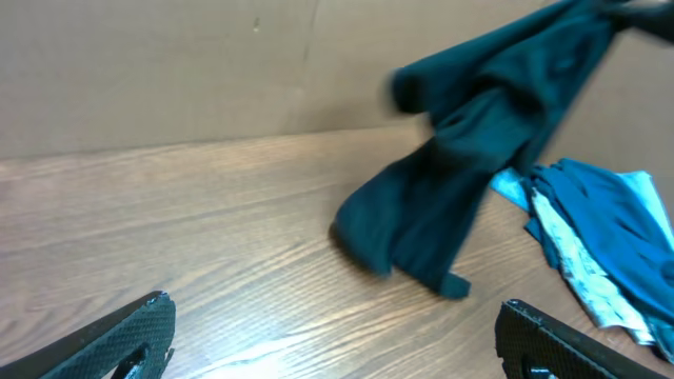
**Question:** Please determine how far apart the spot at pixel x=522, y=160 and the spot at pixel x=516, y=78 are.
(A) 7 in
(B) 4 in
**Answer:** (B) 4 in

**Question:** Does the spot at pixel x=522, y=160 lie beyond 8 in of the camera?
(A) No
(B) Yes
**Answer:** (B) Yes

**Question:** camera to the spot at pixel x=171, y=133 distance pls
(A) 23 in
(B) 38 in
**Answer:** (A) 23 in

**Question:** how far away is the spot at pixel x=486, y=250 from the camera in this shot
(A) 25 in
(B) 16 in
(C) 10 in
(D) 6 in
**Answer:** (A) 25 in

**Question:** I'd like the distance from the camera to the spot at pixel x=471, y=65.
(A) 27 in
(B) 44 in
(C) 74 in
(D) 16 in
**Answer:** (D) 16 in

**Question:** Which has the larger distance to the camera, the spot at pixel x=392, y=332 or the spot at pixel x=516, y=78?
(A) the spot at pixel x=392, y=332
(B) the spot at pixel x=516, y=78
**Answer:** (A) the spot at pixel x=392, y=332

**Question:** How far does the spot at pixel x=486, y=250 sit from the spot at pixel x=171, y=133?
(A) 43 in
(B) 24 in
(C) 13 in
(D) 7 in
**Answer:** (B) 24 in

